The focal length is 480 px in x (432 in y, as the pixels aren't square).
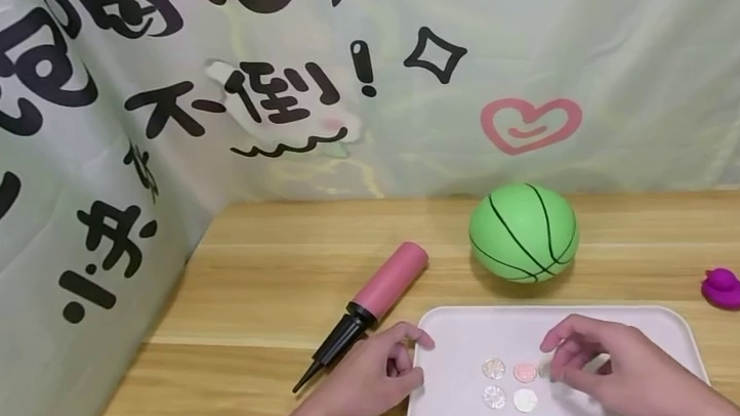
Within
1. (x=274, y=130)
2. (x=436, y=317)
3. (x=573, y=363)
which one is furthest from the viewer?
(x=274, y=130)

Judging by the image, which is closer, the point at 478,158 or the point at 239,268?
the point at 478,158

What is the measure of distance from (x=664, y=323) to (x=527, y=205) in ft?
0.682

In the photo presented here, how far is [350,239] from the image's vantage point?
0.728 m

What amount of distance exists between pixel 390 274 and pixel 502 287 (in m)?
0.144

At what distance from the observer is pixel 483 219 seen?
562 mm

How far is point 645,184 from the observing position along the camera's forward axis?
0.630 m

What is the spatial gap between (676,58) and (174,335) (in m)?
0.717

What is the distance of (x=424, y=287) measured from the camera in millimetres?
647

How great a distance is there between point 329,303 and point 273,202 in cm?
24.9

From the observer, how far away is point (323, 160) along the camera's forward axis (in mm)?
712

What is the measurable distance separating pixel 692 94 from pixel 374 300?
45.7 cm

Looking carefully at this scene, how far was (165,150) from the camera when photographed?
0.693 metres

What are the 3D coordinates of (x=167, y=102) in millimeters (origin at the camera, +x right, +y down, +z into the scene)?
(-258, -152, 648)

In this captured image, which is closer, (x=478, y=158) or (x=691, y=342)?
(x=691, y=342)

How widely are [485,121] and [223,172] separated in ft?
1.370

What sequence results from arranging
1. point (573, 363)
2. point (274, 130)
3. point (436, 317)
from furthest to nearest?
1. point (274, 130)
2. point (436, 317)
3. point (573, 363)

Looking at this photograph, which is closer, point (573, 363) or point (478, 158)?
point (573, 363)

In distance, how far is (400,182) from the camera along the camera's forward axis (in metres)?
0.732

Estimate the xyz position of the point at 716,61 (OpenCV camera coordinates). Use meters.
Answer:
(0.364, -0.171, 0.452)

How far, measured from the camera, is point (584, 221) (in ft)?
2.104

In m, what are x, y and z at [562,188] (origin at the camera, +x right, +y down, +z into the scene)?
(0.276, -0.030, 0.660)

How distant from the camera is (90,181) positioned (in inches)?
21.90
